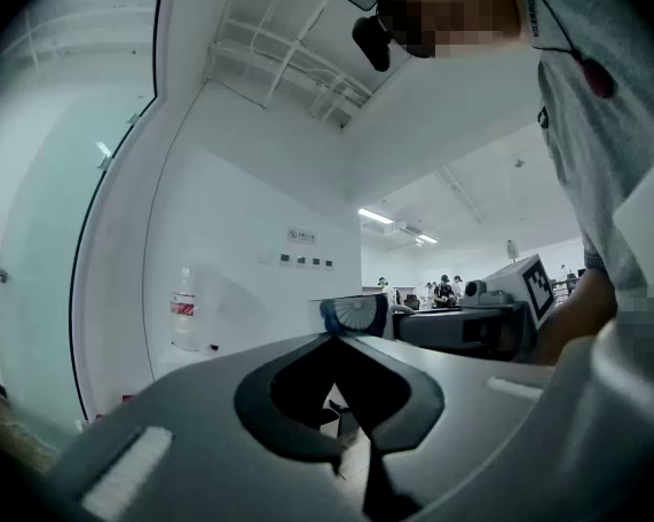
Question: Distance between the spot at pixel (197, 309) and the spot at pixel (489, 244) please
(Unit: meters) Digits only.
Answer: 6.818

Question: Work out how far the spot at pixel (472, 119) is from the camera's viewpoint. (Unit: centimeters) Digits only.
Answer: 80.4

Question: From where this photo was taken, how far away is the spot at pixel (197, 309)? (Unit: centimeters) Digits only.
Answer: 73.8

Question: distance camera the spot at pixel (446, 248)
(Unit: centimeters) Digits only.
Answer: 526.4

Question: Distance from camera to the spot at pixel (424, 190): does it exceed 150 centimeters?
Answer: yes

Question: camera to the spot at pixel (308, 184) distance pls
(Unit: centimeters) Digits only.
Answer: 156.0

